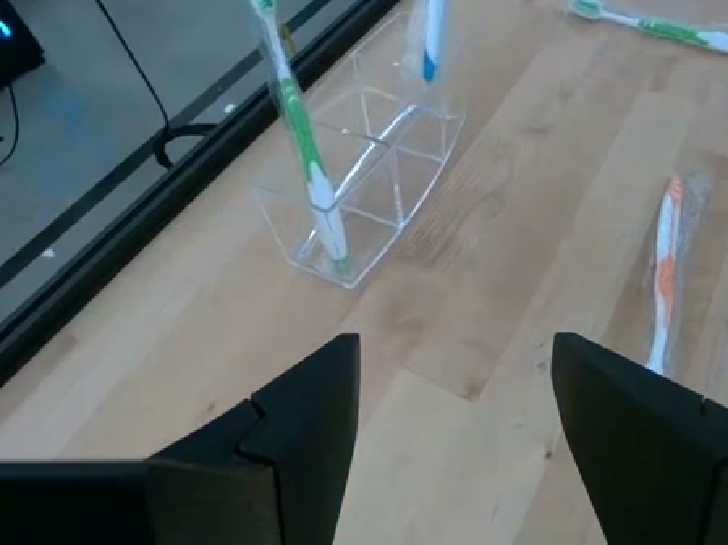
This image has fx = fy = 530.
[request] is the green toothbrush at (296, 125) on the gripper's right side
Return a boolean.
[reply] False
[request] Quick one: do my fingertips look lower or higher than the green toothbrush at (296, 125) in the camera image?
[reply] The fingertips are lower in the camera image.
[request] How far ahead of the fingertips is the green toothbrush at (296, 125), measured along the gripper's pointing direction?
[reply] Close to 223 mm.
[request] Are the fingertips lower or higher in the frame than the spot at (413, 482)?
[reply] The fingertips are higher in the frame.
